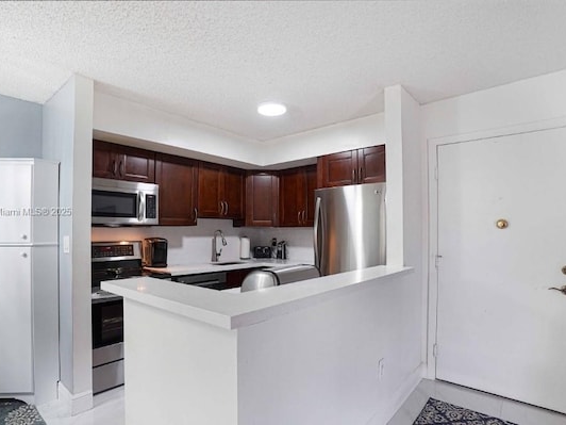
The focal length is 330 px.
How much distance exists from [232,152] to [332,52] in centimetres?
172

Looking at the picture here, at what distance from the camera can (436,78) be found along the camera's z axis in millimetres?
2160

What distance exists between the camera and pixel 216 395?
3.52ft

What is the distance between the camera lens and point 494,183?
232 centimetres

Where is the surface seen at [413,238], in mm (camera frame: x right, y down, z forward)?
(947, 186, 2417)

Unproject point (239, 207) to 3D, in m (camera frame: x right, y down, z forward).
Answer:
(-0.49, -0.06, 3.69)

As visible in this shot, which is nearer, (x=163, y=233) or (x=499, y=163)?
(x=499, y=163)

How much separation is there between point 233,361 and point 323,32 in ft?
4.97

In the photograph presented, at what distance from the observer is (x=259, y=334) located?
109 centimetres

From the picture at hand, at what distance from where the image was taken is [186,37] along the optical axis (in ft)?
5.36

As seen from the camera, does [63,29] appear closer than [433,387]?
Yes

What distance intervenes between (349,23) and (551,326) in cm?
217

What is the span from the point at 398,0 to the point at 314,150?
6.07 ft

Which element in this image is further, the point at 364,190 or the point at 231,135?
the point at 231,135

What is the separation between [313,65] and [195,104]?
1.06 meters

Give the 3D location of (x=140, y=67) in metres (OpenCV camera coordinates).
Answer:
(-0.85, -0.86, 1.93)

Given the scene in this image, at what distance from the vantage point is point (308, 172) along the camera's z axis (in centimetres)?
356

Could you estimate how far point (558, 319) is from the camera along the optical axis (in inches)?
81.7

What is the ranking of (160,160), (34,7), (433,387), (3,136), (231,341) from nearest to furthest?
(231,341), (34,7), (3,136), (433,387), (160,160)

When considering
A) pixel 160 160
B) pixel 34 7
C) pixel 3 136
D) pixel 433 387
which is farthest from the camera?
pixel 160 160

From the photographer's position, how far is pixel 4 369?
2016mm

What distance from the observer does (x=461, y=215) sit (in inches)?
96.0

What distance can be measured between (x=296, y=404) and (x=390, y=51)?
5.89 ft
